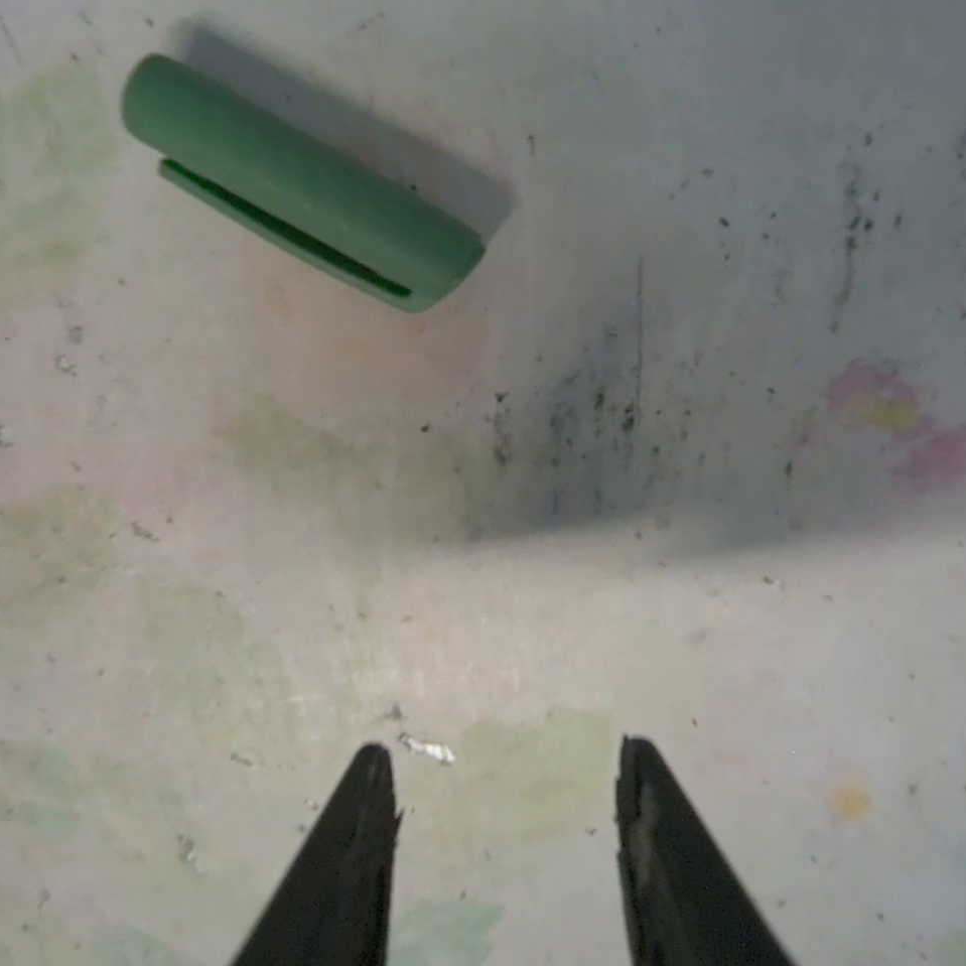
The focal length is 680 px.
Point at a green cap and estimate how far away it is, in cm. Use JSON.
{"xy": [301, 182], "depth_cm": 10.4}
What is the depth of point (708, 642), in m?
0.13
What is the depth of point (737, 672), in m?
0.13
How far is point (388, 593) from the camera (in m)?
0.13
